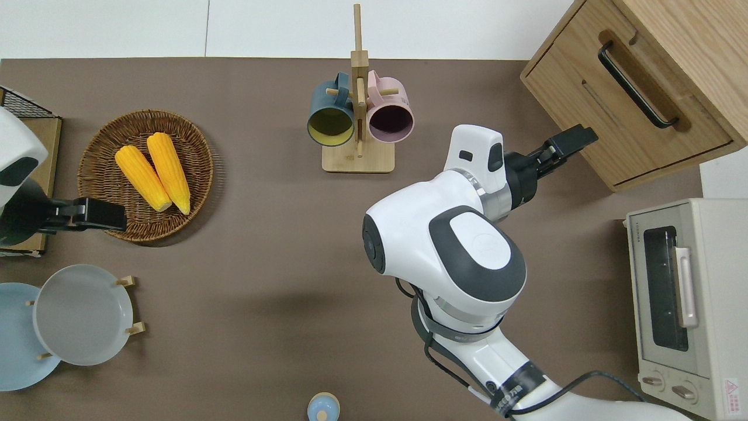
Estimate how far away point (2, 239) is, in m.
0.392
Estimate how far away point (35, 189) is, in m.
0.411
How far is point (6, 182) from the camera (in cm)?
35.2
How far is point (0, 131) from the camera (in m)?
0.352
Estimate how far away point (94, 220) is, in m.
0.445
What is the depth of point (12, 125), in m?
0.357
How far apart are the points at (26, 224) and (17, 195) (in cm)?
3.3
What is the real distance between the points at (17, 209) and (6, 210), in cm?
0.9
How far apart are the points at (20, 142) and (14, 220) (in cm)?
8.3
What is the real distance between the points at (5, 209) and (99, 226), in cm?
10.6
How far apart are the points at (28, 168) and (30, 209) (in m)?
0.060
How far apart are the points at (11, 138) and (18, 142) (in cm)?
0.8
